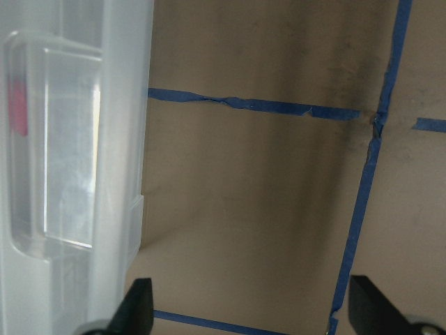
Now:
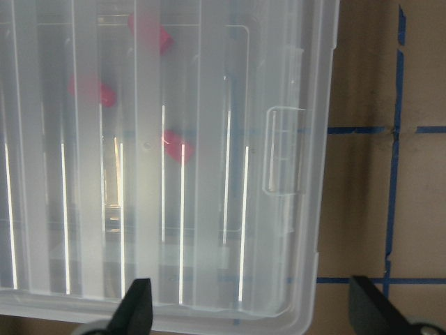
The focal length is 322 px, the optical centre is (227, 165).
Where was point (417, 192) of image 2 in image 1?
[398, 227]
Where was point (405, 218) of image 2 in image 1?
[371, 262]
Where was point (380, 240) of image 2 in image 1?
[326, 288]
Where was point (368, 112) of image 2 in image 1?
[336, 81]
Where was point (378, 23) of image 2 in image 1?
out of view
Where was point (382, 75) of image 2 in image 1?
[371, 17]
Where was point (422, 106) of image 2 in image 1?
[433, 82]
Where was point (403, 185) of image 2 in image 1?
[377, 212]
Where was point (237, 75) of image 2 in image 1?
out of view
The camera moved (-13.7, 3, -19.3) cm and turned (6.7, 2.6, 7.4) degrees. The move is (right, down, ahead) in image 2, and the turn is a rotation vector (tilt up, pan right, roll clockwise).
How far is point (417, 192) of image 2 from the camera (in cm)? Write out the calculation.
In image 1: (398, 227)
Lens distortion: small
Without the rotation = (398, 227) rotated by (-6.7, -2.6, -7.4) degrees = (393, 243)
Shift in y = 243 − 192 = 51 px
Pixels from centre = 243 − 165 = 78 px
Depth = (focal length × move down − pixels from centre × move ahead) / shift = (322 × 3 − 78 × (-19.3)) / 51 = (966 − (-1505.4)) / 51 = 2471.4 / 51 = 48.5 cm
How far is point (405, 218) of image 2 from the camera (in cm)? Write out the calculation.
In image 1: (371, 262)
Lens distortion: small
Without the rotation = (371, 262) rotated by (-6.7, -2.6, -7.4) degrees = (373, 283)
Shift in y = 283 − 218 = 65 px
Pixels from centre = 283 − 165 = 118 px
Depth = (focal length × move down − pixels from centre × move ahead) / shift = (322 × 3 − 118 × (-19.3)) / 65 = (966 − (-2277.4)) / 65 = 3243.4 / 65 = 49.9 cm
